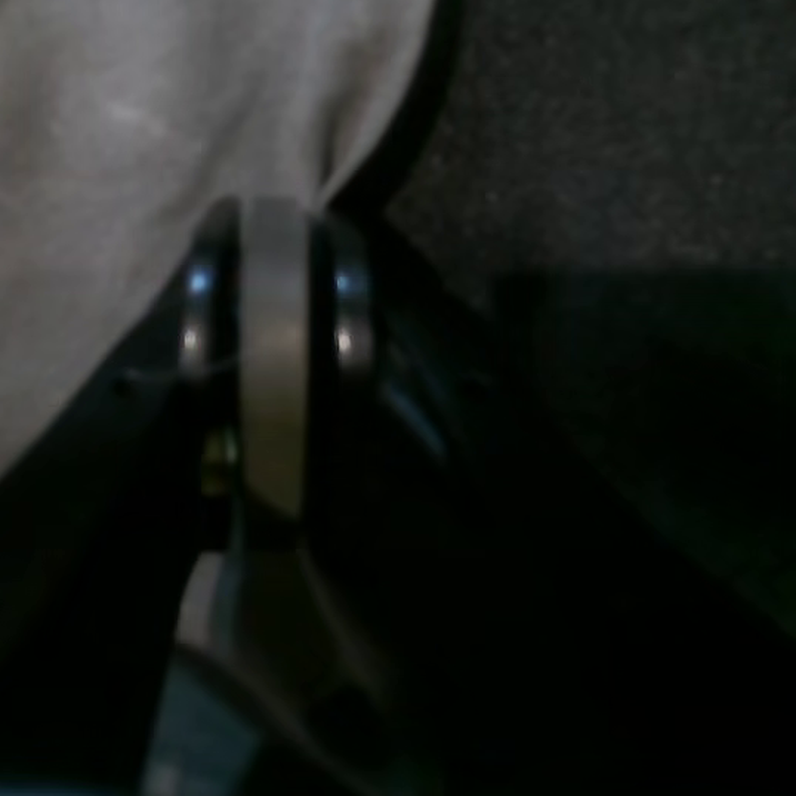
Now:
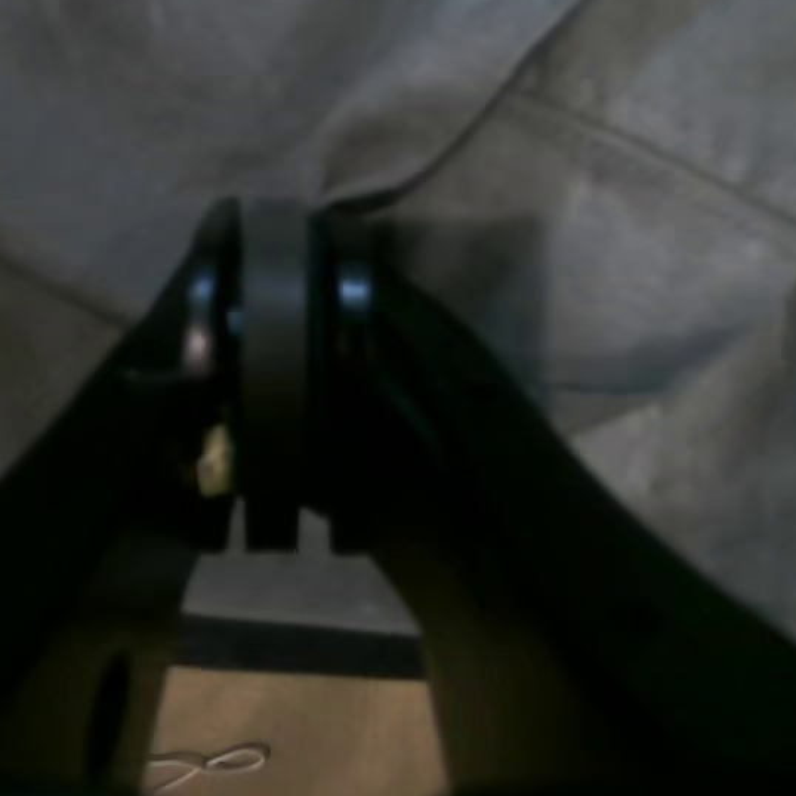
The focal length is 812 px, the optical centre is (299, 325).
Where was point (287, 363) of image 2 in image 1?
moved
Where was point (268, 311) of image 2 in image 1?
moved
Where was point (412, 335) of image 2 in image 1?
on the gripper
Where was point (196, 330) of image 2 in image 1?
on the gripper
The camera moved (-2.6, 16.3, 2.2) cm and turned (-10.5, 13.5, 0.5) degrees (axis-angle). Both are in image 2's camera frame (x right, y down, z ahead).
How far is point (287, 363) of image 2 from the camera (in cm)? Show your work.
Same point in image 1: it moved, so can't triangulate
Depth ≈ 8.8 cm
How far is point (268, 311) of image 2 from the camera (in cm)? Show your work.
Same point in image 1: it moved, so can't triangulate
Depth ≈ 8.8 cm
